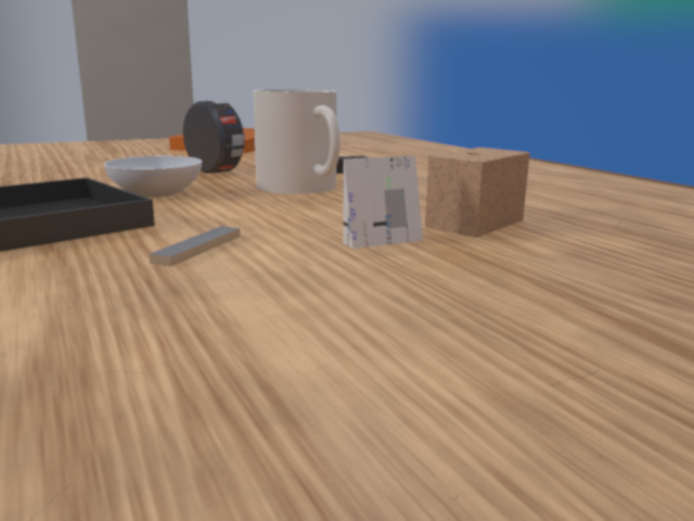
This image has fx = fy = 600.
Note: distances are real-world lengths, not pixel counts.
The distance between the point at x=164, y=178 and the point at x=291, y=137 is 12.9 centimetres.
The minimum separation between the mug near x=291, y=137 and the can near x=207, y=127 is 5.1 centimetres.
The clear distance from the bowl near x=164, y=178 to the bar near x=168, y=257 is 14.0 centimetres.
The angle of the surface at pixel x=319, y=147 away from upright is 0 deg.
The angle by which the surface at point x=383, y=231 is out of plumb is 15 deg.
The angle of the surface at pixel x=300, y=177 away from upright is 0 deg.
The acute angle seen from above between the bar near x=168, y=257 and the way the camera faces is 23 deg.
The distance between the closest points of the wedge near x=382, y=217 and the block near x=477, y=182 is 2.7 centimetres.
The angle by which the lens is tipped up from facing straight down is 73 deg.
